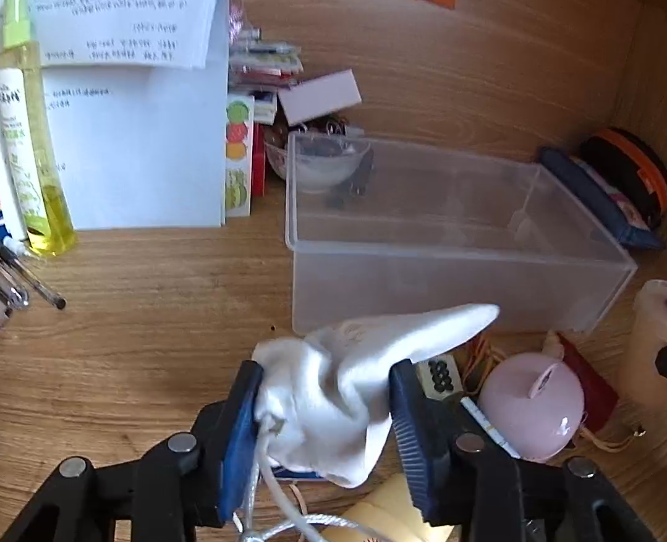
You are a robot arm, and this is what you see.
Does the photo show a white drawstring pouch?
yes
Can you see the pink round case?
yes
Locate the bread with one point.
I can't spot any bread.
